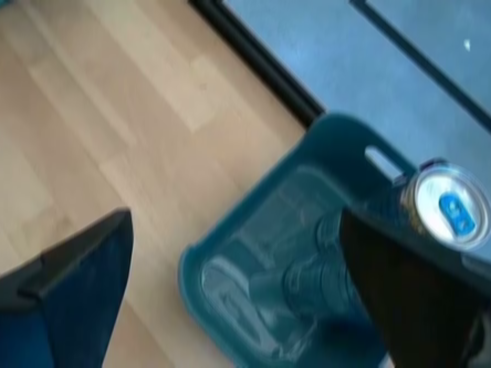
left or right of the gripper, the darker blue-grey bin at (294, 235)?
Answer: right
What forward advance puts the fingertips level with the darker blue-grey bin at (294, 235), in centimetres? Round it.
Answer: approximately 20 centimetres
